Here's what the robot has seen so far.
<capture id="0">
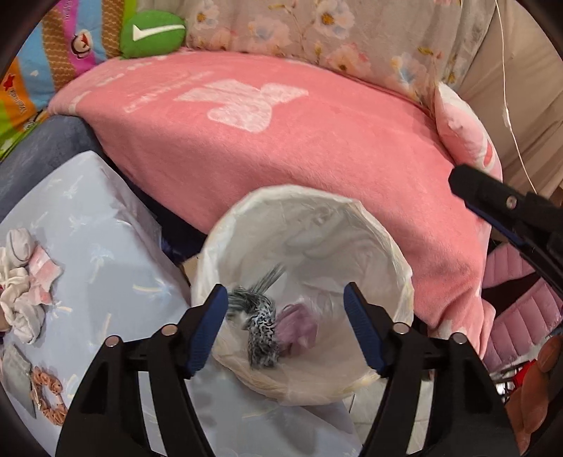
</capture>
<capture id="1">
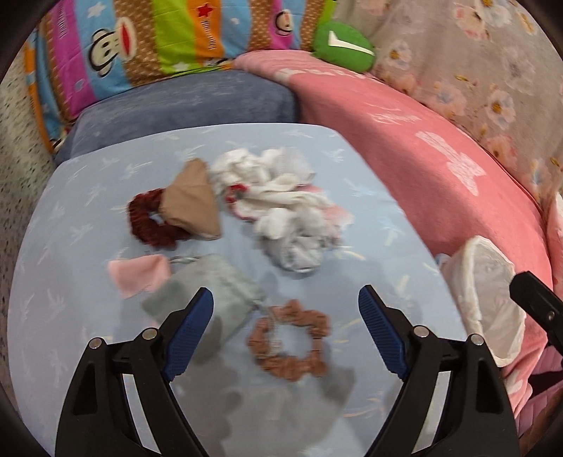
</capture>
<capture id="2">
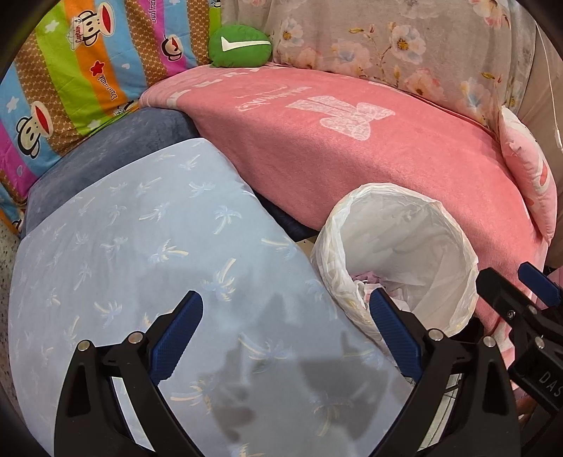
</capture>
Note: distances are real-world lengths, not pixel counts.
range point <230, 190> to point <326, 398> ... 30.0 cm
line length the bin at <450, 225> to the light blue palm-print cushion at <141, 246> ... 46.9 cm
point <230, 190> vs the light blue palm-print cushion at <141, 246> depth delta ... 7.0 cm
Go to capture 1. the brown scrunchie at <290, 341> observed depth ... 17.6 cm
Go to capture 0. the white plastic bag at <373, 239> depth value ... 27.9 cm
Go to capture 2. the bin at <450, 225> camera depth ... 27.7 cm
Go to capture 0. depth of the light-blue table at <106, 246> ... 19.1 cm
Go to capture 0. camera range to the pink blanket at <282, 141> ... 30.0 cm
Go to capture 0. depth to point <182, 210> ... 41.8 cm
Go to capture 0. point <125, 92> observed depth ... 34.2 cm
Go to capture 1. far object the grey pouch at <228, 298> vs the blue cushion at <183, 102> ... the blue cushion
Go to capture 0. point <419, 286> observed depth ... 31.5 cm
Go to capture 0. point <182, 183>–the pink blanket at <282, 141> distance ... 20.6 cm
